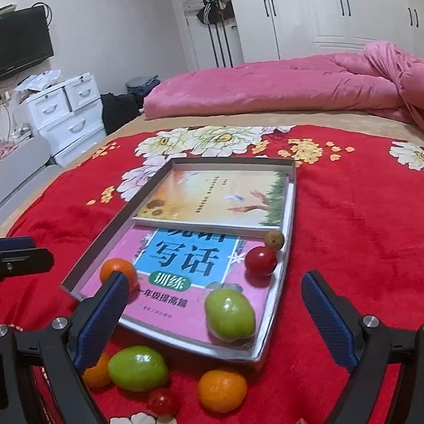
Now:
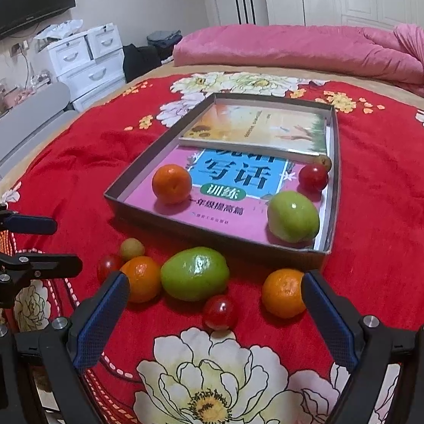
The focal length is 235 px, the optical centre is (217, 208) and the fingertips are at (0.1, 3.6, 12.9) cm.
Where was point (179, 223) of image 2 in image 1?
[125, 319]
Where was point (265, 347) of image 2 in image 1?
out of view
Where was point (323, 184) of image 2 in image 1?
[271, 267]
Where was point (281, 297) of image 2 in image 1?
[210, 398]
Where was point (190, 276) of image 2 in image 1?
[132, 373]
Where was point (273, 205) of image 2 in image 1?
[207, 306]
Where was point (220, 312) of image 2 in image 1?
[159, 404]
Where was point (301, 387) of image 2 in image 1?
out of view
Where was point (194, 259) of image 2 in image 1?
[134, 357]
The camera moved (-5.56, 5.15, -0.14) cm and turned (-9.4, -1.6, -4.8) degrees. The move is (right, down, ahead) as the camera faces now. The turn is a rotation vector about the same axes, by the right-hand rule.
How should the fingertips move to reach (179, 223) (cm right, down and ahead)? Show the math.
Same point in image 1: (125, 319)
Lens distortion: too large to triangulate
Depth ≈ 19.4 cm
Right of the camera = (x - centre x) * depth / focal length = (179 - 217) * 19.4 / 235 = -3.1 cm
Down from the camera = (y - centre y) * depth / focal length = (223 - 208) * 19.4 / 235 = 1.2 cm
From the fingertips = (right, down, depth) - fingertips = (-3.1, 1.2, 19.4) - (0.1, 3.6, 12.9) = (-3.2, -2.4, 6.5) cm
If I closed now, would that point be between the fingertips? no
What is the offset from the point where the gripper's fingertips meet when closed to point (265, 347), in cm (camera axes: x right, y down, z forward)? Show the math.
Same point in image 1: out of view, so can't triangulate
Depth ≈ 14.4 cm
Right of the camera ≈ 3.5 cm
Down from the camera ≈ 9.9 cm
From the fingertips = (right, down, depth) - fingertips = (3.5, 9.9, 14.4) - (0.1, 3.6, 12.9) = (3.4, 6.3, 1.5) cm
If I closed now, would that point be between the fingertips? no
